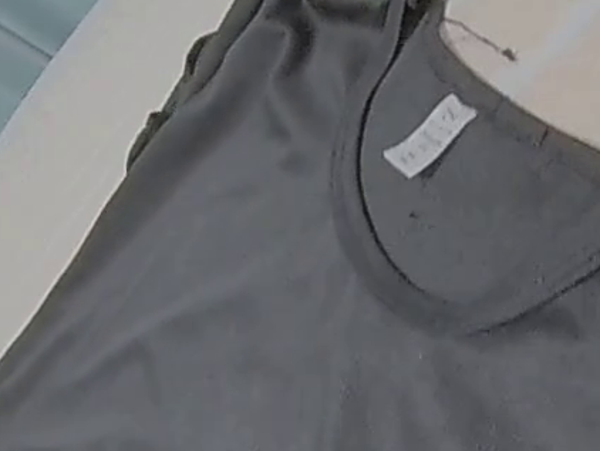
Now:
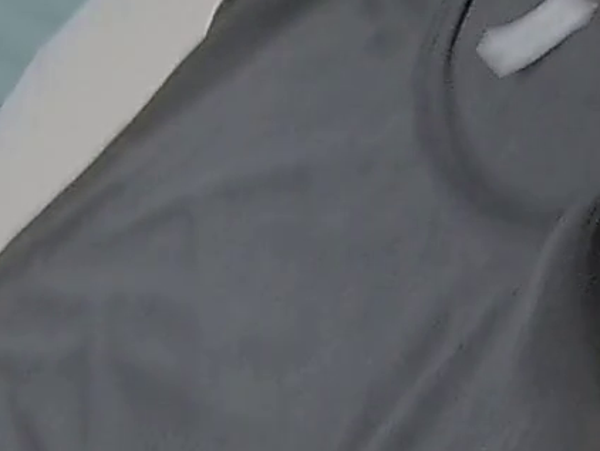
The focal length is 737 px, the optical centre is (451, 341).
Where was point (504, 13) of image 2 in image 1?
[400, 122]
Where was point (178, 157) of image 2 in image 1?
[122, 301]
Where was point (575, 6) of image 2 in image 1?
[460, 105]
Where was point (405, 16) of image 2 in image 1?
[310, 135]
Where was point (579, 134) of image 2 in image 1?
[481, 229]
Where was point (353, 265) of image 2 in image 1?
[307, 380]
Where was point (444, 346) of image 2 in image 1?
[402, 440]
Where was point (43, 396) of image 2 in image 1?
out of view
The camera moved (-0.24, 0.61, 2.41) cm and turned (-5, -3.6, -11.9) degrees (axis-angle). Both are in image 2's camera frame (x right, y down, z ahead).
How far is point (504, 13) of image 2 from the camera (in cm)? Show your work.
In image 1: (400, 122)
Lens distortion: too large to triangulate
Depth by eye: about 23.5 cm
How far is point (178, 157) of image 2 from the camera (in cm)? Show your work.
In image 1: (122, 301)
Lens distortion: too large to triangulate
Depth by eye: about 35.9 cm
